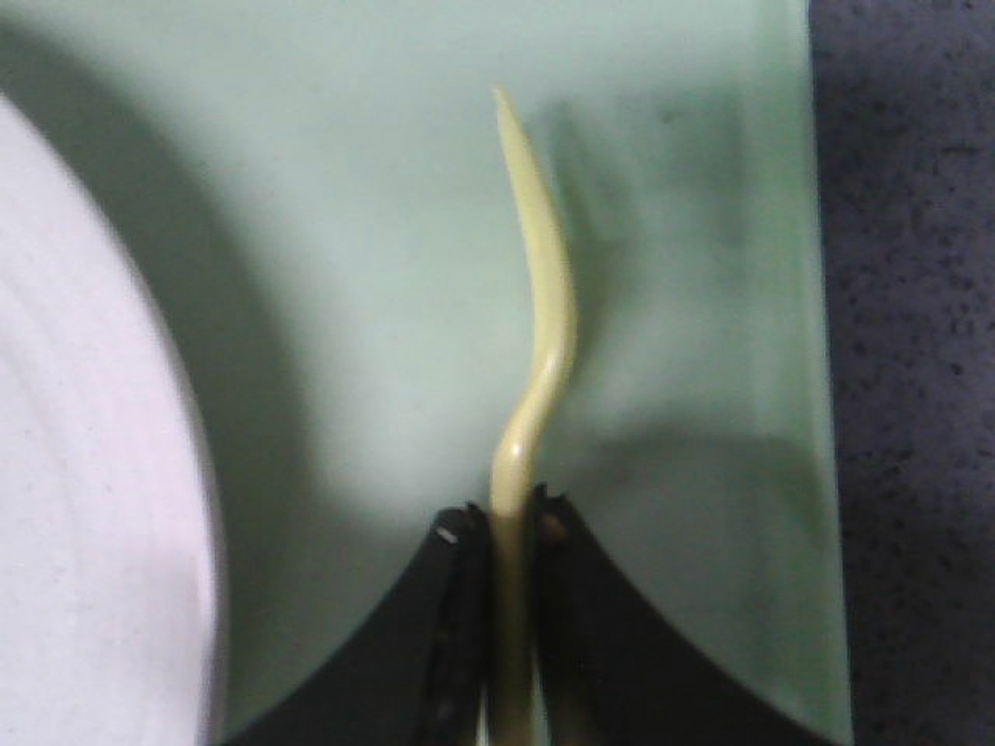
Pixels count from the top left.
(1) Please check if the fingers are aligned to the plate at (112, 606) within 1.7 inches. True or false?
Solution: false
